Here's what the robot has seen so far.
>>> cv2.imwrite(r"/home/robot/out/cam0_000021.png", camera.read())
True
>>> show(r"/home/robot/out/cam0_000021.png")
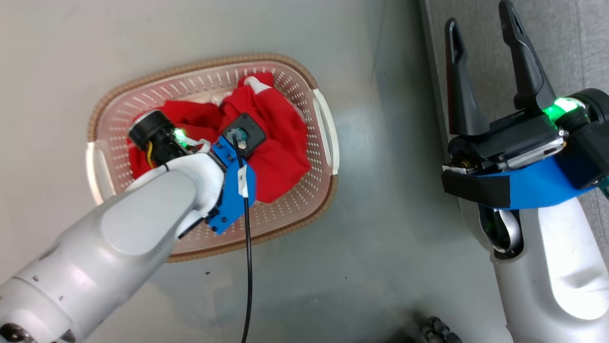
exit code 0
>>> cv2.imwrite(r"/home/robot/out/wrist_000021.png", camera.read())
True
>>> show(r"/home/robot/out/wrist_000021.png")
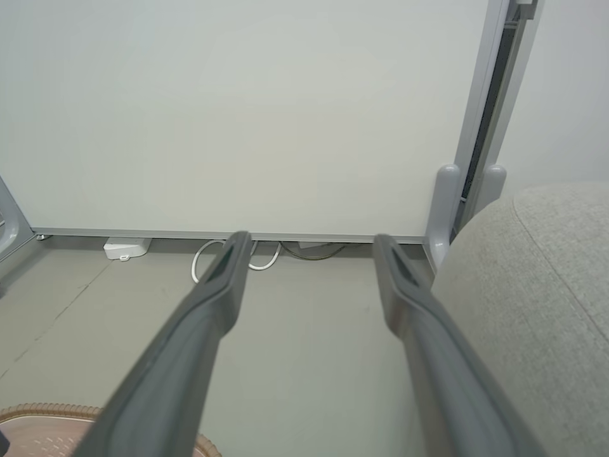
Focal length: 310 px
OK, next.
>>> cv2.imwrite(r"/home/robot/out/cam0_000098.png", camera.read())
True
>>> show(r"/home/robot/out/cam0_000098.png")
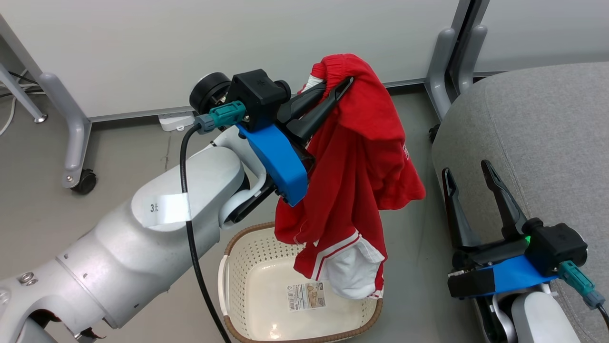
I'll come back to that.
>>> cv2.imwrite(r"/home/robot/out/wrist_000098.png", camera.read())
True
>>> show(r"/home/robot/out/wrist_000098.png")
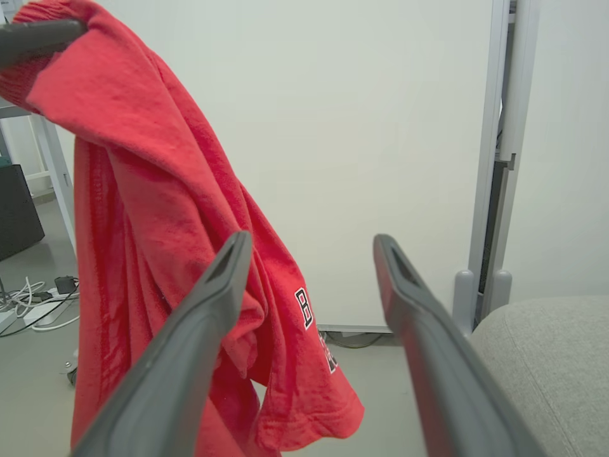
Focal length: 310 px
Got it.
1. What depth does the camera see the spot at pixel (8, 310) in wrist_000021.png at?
That's 0.645 meters.
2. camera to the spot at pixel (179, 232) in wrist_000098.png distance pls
0.141 meters, roughly.
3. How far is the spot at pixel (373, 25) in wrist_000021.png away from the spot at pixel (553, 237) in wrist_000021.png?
I'd say 0.393 meters.
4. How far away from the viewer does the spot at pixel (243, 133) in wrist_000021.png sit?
Around 0.566 meters.
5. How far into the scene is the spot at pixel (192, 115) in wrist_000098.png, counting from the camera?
It's roughly 0.157 meters from the lens.
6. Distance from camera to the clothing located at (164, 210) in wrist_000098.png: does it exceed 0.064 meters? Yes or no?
yes
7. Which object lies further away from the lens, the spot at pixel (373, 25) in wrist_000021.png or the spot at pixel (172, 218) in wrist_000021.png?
The spot at pixel (172, 218) in wrist_000021.png is further away.
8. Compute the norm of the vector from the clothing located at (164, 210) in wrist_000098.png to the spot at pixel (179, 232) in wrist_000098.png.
It comes to 0.012 meters.
